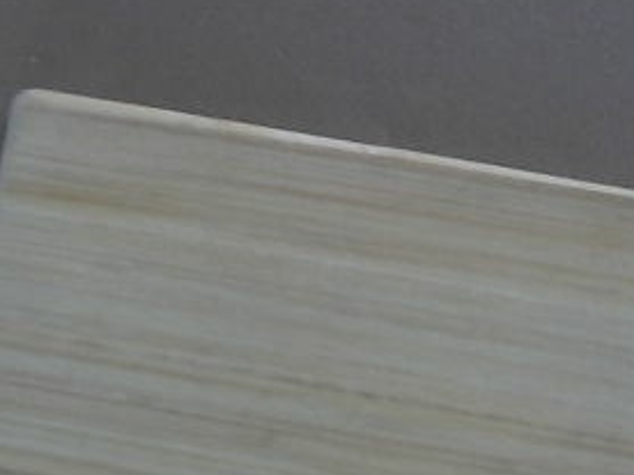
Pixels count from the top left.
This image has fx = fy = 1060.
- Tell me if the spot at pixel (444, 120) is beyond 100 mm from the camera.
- yes
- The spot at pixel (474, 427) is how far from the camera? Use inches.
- I'd estimate 7.1 in.
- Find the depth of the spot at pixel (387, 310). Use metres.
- 0.183 m from the camera.
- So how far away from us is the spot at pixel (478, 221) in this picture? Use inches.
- About 7.3 in from the camera.
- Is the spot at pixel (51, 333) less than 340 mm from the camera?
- yes
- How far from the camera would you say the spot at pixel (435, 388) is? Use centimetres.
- Approximately 18.2 cm.
